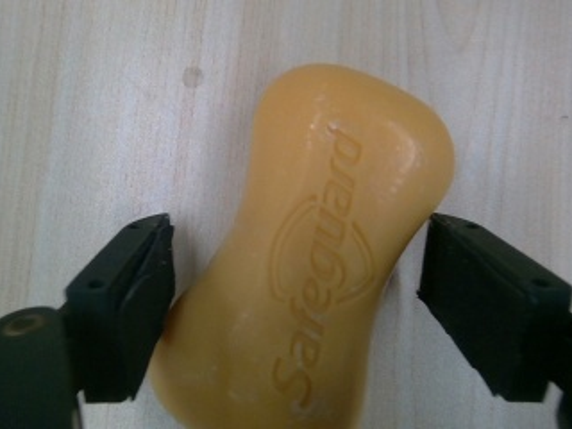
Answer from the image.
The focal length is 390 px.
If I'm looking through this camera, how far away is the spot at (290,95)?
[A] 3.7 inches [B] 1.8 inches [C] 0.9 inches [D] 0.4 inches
[A]

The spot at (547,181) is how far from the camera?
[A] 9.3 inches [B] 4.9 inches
[B]

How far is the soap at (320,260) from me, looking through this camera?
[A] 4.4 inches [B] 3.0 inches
[B]

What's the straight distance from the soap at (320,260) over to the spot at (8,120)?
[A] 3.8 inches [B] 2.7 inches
[A]

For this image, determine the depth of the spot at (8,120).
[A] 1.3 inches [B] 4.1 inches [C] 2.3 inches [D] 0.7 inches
[B]

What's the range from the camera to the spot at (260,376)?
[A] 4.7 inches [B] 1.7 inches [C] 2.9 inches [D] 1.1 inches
[C]

